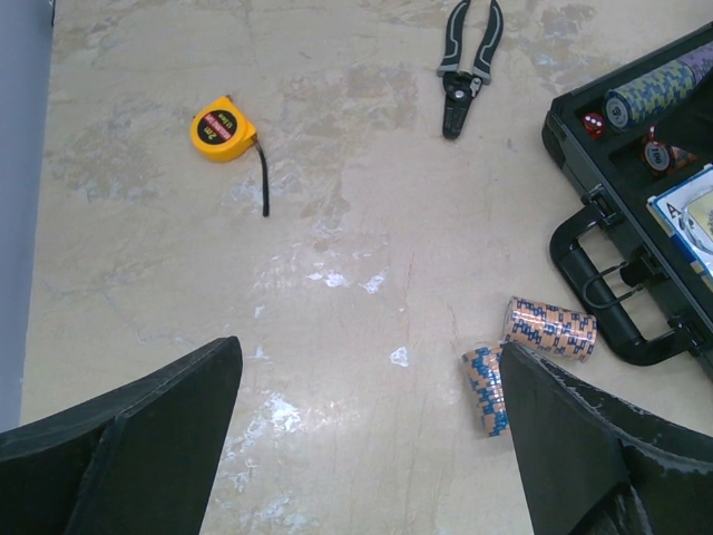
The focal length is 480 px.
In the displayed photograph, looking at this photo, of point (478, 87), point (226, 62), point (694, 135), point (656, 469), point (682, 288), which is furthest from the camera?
point (226, 62)

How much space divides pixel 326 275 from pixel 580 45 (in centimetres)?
36.2

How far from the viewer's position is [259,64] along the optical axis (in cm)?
52.8

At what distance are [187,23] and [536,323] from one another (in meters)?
0.497

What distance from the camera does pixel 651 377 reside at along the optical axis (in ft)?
1.266

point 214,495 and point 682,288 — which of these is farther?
point 214,495

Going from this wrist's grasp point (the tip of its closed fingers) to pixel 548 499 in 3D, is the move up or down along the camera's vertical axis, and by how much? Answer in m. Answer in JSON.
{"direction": "down", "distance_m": 0.025}

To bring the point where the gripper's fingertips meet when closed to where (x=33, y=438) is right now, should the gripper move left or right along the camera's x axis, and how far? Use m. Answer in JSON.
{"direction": "left", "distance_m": 0.054}

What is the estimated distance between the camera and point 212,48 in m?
0.542

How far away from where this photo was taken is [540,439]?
0.105 m

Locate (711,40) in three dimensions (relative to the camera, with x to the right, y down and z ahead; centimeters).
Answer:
(32.4, -20.7, 41.1)

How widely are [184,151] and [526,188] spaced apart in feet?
1.134

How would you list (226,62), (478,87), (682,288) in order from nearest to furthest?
(682,288) < (478,87) < (226,62)

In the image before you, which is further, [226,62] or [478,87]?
[226,62]

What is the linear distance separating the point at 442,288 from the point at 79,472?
376 millimetres

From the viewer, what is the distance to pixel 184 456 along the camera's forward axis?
11.0cm

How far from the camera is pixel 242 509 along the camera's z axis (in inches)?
15.59

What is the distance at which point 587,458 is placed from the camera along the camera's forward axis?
80 mm

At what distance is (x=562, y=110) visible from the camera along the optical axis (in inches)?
16.26

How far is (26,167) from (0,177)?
2.6cm

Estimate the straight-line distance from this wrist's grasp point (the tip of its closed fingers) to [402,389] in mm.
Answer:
274

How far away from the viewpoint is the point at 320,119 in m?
0.499

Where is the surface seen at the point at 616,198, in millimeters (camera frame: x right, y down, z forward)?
(215, -57, 381)

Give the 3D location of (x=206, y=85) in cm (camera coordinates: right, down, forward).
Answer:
(-15.9, -19.5, 52.8)

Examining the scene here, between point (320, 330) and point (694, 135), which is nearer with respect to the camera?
point (694, 135)

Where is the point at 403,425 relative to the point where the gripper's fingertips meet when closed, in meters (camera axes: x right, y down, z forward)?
(0.036, 0.107, 0.252)

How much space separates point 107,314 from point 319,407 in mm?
217
